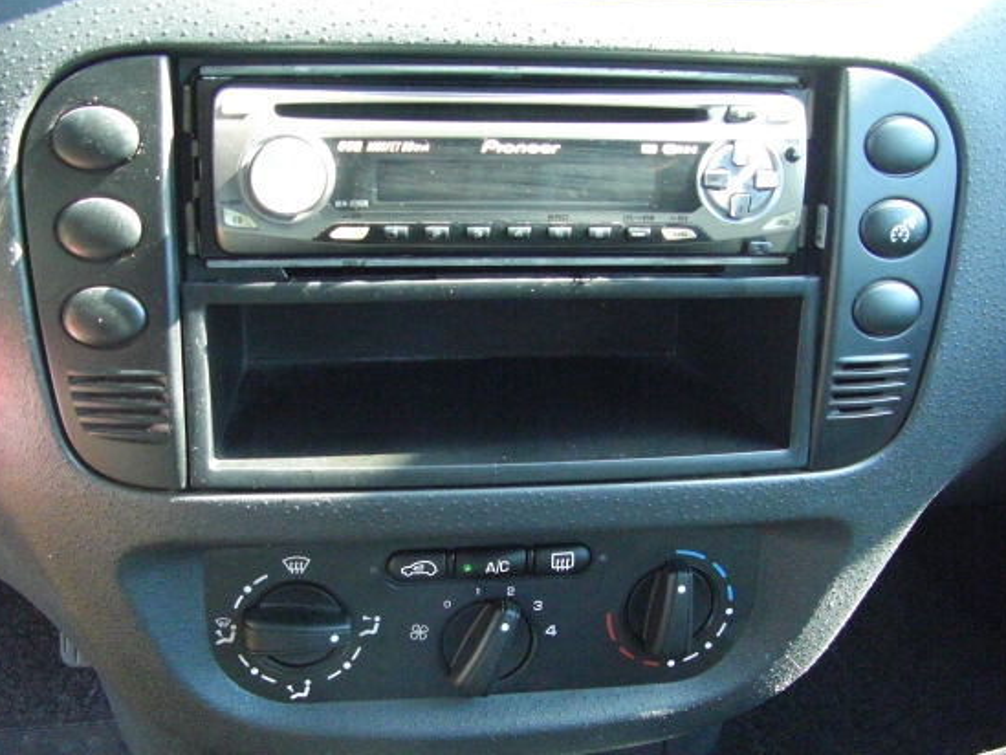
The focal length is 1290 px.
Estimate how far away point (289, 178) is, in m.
0.344
